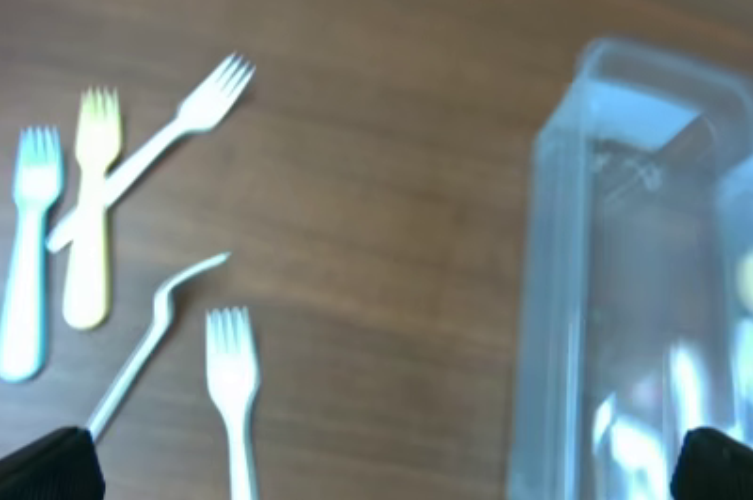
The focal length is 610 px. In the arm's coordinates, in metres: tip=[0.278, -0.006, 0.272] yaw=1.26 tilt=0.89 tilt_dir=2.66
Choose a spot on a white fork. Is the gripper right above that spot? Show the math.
White fork: pixel (234, 380)
Going straight down, the gripper lands at: (286, 494)
Error right in the image ≈ -0.036 m
Error up in the image ≈ 0.063 m
Image right, in the arm's axes = (cos(yaw), sin(yaw)) = (cos(1.26), sin(1.26)) = (0.306, 0.952)
Image up, in the arm's axes = (-sin(yaw), cos(yaw)) = (-0.952, 0.306)
Move = error right × image right + error up × image up = -0.036 × (0.306, 0.952) + 0.063 × (-0.952, 0.306) = (-0.071, -0.015) m
Target = tip + move = (0.278, -0.006) + (-0.071, -0.015) = (0.207, -0.021) m
Length of the move = √((-0.071)² + (-0.015)²) = 0.073 m
Lined up (within 0.02 m)? 0.073 ≥ 0.02, so no
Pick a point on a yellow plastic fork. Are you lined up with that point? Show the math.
Yellow plastic fork: pixel (96, 145)
Going straight down, the gripper lands at: (286, 494)
Error right in the image ≈ -0.141 m
Error up in the image ≈ 0.211 m
Image right, in the arm's axes = (cos(yaw), sin(yaw)) = (cos(1.26), sin(1.26)) = (0.306, 0.952)
Image up, in the arm's axes = (-sin(yaw), cos(yaw)) = (-0.952, 0.306)
Move = error right × image right + error up × image up = -0.141 × (0.306, 0.952) + 0.211 × (-0.952, 0.306) = (-0.244, -0.070) m
Target = tip + move = (0.278, -0.006) + (-0.244, -0.070) = (0.034, -0.076) m
Length of the move = √((-0.244)² + (-0.070)²) = 0.254 m
Lined up (within 0.02 m)? 0.254 ≥ 0.02, so no
